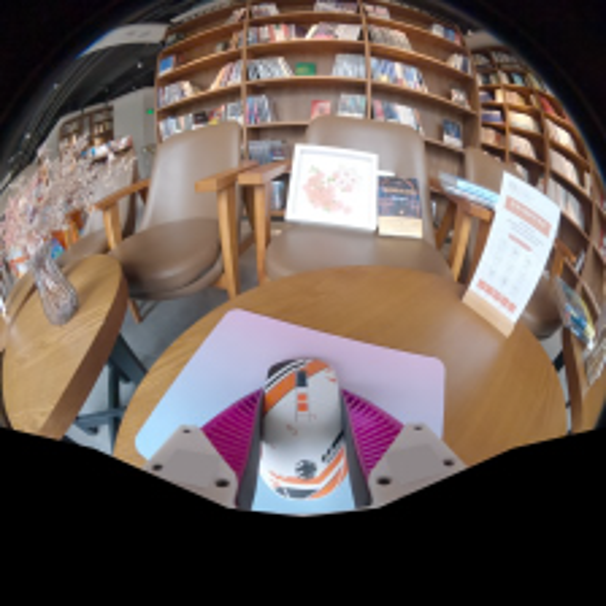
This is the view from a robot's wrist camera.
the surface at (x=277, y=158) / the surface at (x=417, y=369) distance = 68 inches
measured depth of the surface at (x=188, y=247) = 25 inches
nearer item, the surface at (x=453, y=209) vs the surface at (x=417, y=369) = the surface at (x=417, y=369)
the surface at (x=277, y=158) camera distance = 59 inches
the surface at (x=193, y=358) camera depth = 9 inches
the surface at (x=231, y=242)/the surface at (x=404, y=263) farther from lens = the surface at (x=231, y=242)
